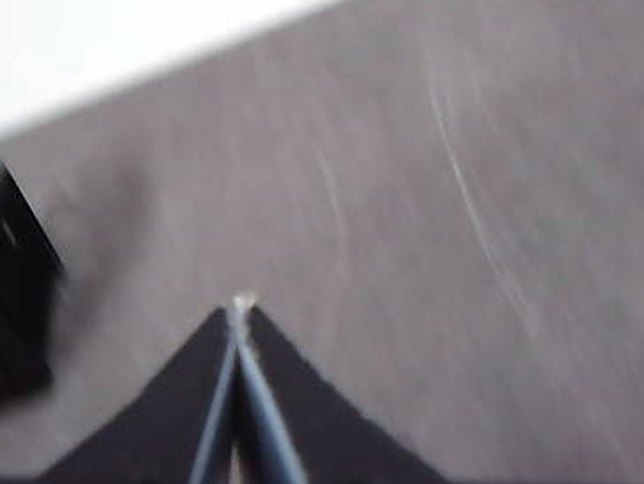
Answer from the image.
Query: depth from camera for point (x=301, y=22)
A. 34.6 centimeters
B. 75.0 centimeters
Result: B
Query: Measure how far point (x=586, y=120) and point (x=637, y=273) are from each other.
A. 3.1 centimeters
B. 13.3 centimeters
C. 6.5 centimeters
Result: B
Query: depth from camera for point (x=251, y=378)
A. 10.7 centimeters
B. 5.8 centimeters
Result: A
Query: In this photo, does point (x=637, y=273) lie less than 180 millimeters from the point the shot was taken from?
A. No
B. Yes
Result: A
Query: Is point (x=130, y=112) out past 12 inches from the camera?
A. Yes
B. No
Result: A
